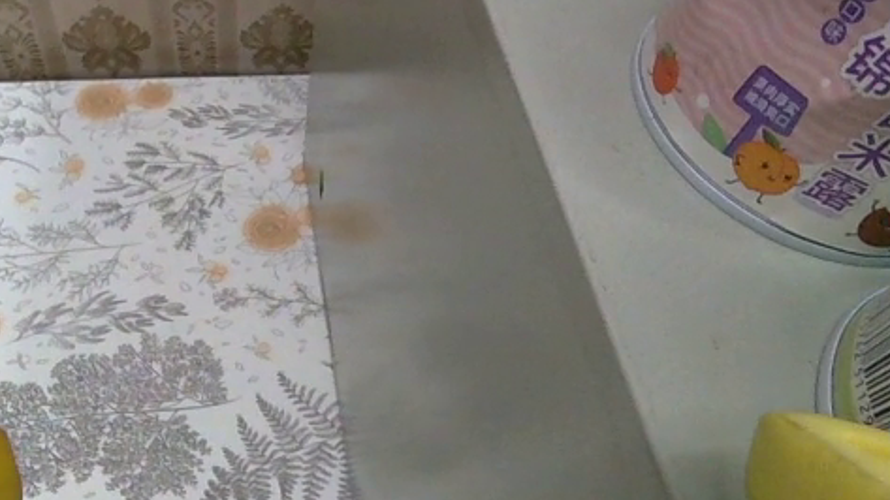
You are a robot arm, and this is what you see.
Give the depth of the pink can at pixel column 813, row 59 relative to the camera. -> Approximately 11.3 cm
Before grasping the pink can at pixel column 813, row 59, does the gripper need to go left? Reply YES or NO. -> NO
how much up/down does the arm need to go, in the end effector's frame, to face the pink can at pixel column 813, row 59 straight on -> Up 4.1 cm
